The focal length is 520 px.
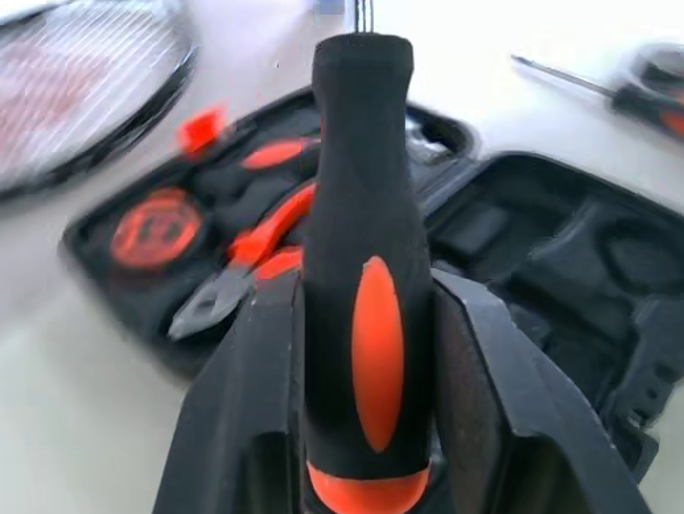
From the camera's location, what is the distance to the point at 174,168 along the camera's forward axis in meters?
0.30

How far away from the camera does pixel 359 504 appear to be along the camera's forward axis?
8.9 cm

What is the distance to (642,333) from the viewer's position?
0.750 feet

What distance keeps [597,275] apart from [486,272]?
0.05 m

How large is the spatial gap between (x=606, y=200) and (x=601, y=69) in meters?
0.18

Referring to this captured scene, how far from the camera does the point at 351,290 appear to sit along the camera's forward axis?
0.08m

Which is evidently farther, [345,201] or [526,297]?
[526,297]

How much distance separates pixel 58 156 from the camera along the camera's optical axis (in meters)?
0.32

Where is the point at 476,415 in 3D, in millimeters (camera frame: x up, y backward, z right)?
(-20, -68, 17)

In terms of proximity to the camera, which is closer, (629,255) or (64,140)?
(629,255)

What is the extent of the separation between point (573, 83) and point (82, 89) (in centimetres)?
36.0

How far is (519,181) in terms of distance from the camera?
0.972ft

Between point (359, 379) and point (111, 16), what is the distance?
439 mm

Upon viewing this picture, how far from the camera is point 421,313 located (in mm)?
86

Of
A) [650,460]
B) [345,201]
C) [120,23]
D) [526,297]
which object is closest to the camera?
[345,201]

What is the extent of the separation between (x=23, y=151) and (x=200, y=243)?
155mm

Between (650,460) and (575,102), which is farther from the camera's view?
(575,102)

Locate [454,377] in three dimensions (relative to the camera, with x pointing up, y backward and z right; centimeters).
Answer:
(-1.8, -7.7, 1.6)

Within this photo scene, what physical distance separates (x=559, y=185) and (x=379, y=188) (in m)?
0.24

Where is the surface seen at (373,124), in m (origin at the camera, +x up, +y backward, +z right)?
(0.023, -0.091, 0.005)

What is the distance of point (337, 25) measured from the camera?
18.29 inches

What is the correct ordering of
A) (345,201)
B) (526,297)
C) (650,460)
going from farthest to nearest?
(526,297) > (650,460) > (345,201)

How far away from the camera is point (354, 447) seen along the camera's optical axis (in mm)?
86
